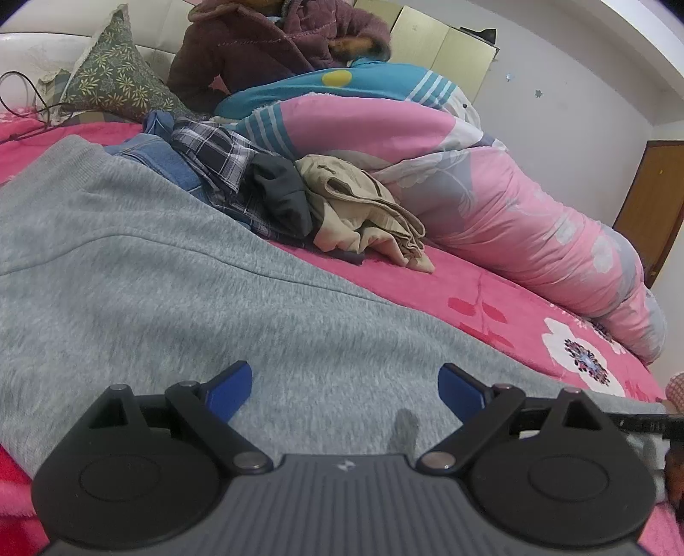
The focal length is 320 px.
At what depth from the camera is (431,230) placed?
0.572 m

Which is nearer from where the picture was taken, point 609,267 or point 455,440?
point 455,440

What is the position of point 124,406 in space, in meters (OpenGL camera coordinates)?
(-0.062, -0.033, -0.071)

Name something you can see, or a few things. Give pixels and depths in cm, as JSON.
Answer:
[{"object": "green pillow", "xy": [116, 81], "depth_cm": 39.9}, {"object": "pink flowered bedspread", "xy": [505, 300], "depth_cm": 48.9}, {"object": "rolled pink quilt", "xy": [513, 214], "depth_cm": 53.0}, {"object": "purple jacket", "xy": [265, 47], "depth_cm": 56.9}, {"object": "plaid shirt", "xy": [214, 150], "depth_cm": 28.9}, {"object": "grey sweatshirt", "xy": [180, 274], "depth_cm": 15.4}]

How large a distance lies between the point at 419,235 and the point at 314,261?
0.176 meters

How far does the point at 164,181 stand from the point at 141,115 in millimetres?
508

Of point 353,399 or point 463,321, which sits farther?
point 463,321

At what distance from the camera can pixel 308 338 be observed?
167 millimetres

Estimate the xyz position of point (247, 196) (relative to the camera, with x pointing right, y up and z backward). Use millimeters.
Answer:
(-100, 98, -311)

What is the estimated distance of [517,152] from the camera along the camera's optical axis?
6.764 feet

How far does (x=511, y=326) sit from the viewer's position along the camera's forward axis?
0.409 m

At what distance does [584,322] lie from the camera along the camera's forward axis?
648mm

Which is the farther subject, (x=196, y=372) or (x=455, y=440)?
(x=196, y=372)

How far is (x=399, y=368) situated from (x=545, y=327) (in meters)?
0.421

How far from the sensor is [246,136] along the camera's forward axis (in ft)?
1.720

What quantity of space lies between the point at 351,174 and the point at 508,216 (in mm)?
328

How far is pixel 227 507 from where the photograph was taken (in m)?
0.044

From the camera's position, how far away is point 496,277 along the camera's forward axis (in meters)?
0.568
